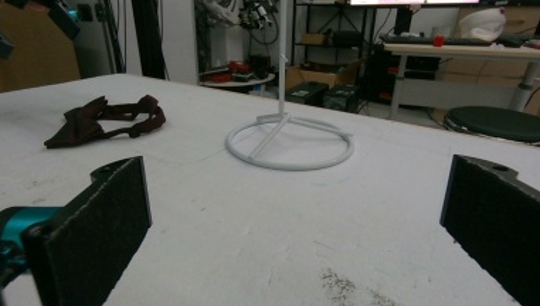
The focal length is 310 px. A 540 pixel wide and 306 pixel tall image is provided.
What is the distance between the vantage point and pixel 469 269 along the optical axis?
0.583 ft

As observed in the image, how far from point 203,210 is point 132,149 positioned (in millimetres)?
142

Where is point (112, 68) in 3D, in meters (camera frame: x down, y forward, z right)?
(-0.592, 2.130, -1.106)

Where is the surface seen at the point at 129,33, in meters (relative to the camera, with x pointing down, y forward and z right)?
(-0.571, 1.449, -0.670)

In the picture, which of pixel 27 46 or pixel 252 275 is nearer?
pixel 252 275

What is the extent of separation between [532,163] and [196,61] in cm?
275.7

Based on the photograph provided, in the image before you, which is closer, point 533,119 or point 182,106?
point 182,106

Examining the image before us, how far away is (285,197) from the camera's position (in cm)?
24.2

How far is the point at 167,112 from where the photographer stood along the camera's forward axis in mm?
432

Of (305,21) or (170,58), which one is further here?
(305,21)

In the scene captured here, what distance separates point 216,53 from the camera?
10.641 ft

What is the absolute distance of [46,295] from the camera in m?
0.06

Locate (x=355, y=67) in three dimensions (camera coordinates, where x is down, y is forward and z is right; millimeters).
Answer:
(-777, 2815, 768)

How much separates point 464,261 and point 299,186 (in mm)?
123

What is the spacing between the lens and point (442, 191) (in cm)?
25.3

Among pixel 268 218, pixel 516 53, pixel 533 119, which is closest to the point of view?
pixel 268 218

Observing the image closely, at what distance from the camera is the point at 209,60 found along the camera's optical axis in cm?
326.3

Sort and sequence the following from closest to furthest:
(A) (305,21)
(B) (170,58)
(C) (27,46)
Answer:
(C) (27,46) < (B) (170,58) < (A) (305,21)

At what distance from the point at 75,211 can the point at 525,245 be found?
9.4cm

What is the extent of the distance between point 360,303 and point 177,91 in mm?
477

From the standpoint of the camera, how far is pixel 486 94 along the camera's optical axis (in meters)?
1.59

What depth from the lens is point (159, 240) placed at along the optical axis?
0.20 m

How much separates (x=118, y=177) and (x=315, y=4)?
3309mm
